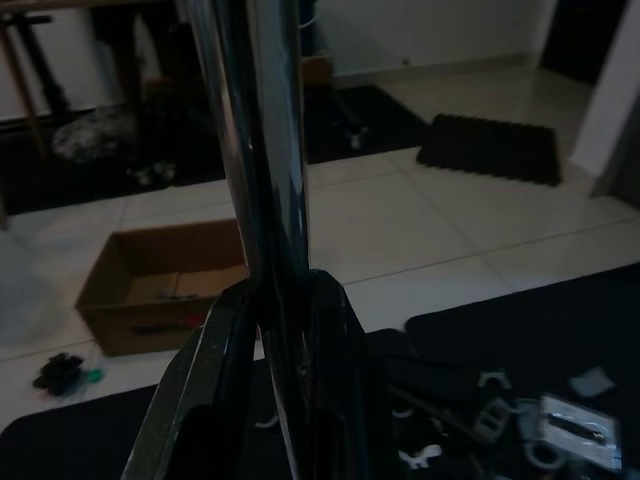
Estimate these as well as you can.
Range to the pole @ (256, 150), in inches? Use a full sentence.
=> From the viewpoint of this photo, the pole @ (256, 150) is 3.1 inches away.
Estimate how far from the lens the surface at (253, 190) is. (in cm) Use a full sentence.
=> In this image, the depth of the surface at (253, 190) is roughly 8.2 centimeters.
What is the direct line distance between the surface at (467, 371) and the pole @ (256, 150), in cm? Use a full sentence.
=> From the surface at (467, 371) to the pole @ (256, 150) it is 86.8 centimeters.
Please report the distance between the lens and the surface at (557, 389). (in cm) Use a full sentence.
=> The surface at (557, 389) appears at a camera distance of 80.2 centimeters.
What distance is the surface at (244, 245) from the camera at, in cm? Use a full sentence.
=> From where the picture was taken, the surface at (244, 245) is about 9.1 centimeters away.
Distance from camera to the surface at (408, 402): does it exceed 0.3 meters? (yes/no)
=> yes
